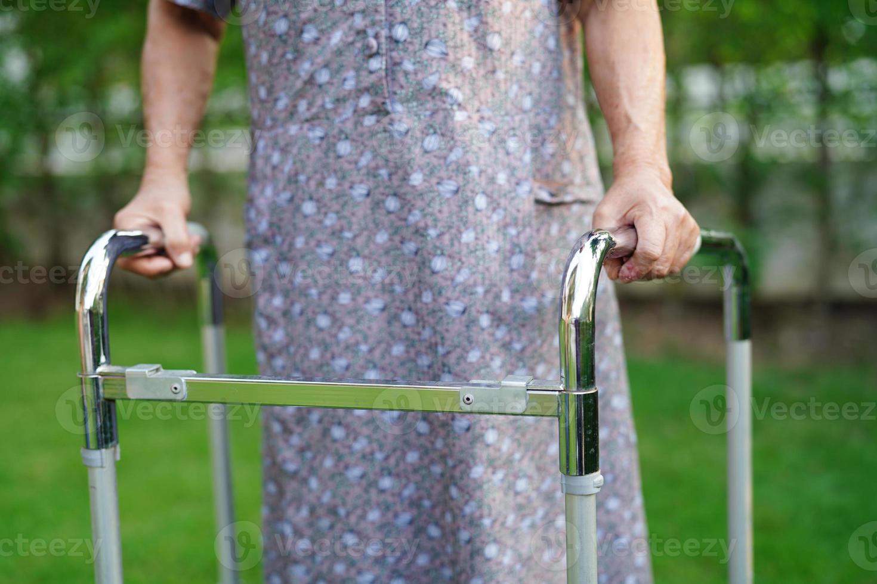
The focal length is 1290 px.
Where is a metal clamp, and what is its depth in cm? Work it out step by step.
Pixel: (155, 382)
Opposite edges: (124, 380), (185, 384)
Apparent span = √((185 − 124)² + (384 − 380)²) = 61 px
Real span ≈ 5.7 cm
Depth = focal length × real span / apparent span = 1290 × 5.7 / 61 = 120.5 cm
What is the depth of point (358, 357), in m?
1.39
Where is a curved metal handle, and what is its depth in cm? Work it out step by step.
Pixel: (97, 316)
Opposite edges: (85, 446), (152, 230)
Apparent span = √((152 − 85)² + (446 − 230)²) = 226 px
Real span ≈ 21.6 cm
Depth = focal length × real span / apparent span = 1290 × 21.6 / 226 = 123.3 cm
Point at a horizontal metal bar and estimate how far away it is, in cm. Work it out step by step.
Pixel: (339, 394)
Opposite edges: (104, 384), (556, 401)
Apparent span = √((556 − 104)² + (401 − 384)²) = 452 px
Real span ≈ 40.5 cm
Depth = focal length × real span / apparent span = 1290 × 40.5 / 452 = 115.6 cm
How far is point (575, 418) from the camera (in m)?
1.11
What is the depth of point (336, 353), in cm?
140.0
